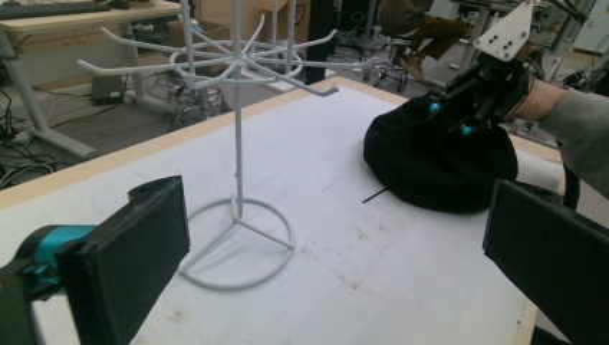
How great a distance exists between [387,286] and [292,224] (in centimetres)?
13.1

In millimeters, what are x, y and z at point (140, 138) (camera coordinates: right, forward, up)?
(-900, 1696, 185)

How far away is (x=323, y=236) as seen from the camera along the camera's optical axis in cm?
37.6

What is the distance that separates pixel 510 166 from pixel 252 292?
0.373 meters

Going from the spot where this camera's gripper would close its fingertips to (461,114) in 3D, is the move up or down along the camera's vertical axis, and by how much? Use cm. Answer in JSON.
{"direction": "up", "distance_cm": 9.3}

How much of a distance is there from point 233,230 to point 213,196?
0.072 m

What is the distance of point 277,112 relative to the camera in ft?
2.125

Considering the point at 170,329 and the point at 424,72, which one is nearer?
the point at 170,329

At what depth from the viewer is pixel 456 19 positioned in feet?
8.712

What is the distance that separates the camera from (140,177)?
43.8cm

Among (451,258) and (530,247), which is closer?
(530,247)

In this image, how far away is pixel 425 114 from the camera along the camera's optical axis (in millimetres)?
484

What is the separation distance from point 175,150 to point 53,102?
80.41 inches

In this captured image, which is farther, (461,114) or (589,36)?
(589,36)

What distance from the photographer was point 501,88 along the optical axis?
0.405 m

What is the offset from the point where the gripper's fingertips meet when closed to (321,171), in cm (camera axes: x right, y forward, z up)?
(1.6, 37.2, 0.9)

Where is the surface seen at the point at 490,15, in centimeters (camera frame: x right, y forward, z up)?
(138.7, 230.8, 117.6)

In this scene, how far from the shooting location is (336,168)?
0.497m

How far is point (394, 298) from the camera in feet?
1.032

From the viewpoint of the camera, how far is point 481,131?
0.437 m

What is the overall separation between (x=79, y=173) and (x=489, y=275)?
54.5cm

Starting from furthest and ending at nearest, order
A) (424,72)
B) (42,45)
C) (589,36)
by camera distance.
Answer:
(589,36), (424,72), (42,45)

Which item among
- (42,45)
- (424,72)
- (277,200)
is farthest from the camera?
(424,72)

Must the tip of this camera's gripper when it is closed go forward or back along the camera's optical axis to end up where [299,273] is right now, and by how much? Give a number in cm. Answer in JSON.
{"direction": "forward", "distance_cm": 21.6}

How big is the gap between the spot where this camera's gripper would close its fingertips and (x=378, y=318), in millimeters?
233

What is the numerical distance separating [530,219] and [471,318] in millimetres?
286

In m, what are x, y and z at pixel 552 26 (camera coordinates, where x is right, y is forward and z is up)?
(1.469, 1.837, 0.867)
